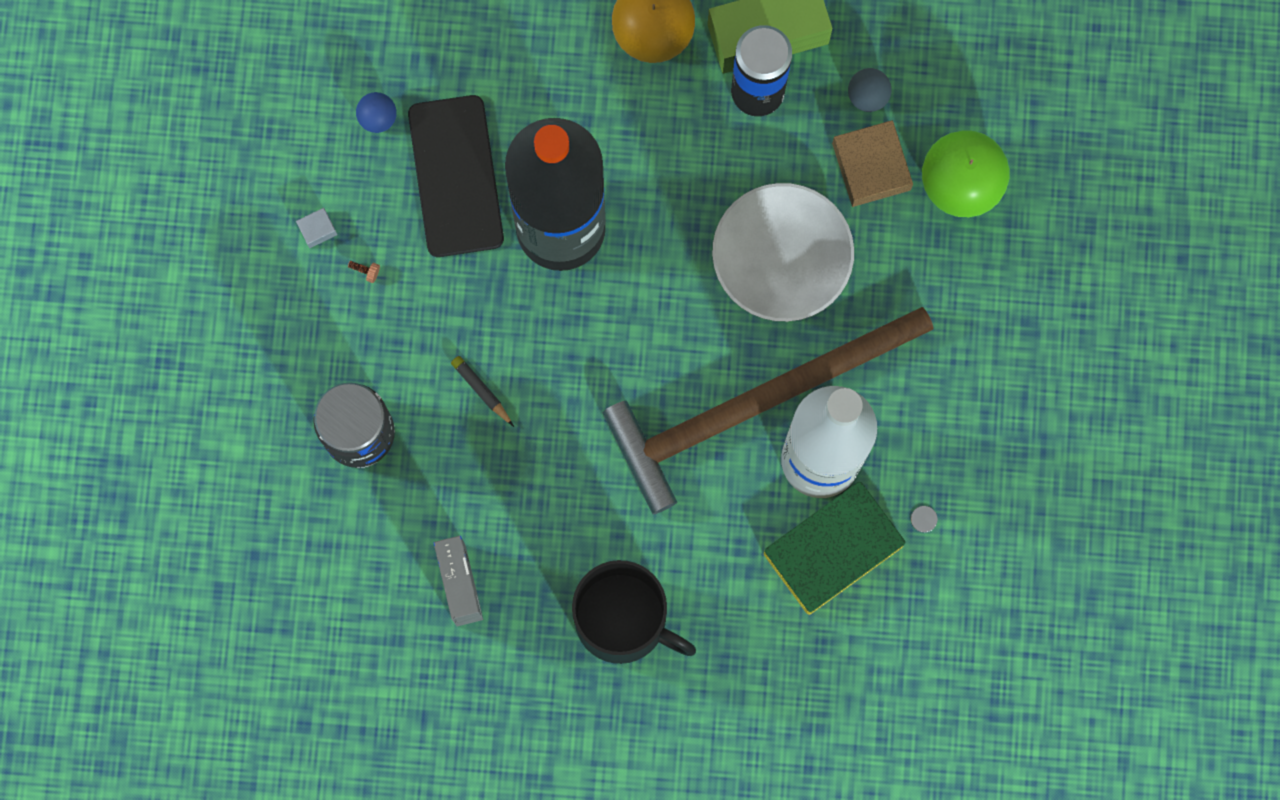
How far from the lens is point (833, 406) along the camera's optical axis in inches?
90.04

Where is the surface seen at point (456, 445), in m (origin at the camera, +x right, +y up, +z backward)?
(-0.177, -0.044, -2.585)

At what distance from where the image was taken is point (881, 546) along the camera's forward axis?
2542 mm

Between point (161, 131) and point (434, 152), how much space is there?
271 millimetres

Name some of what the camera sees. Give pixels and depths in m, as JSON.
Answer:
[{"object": "bottle", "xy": [557, 193], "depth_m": 2.367}, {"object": "bolt", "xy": [366, 270], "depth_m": 2.602}]

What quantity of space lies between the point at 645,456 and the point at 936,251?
13.92 inches

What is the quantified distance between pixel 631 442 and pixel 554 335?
0.445ft

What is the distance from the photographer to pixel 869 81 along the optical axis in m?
2.61

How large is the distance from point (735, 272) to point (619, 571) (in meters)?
0.32

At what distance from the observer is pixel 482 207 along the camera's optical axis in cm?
261.8

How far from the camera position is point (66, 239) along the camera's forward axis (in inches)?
103.13

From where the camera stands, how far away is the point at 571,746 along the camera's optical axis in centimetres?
253.5

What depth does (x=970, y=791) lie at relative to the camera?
2528 mm

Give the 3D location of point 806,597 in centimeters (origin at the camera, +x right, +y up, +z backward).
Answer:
(15.8, -18.7, -253.3)

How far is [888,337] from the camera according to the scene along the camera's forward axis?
2579 millimetres
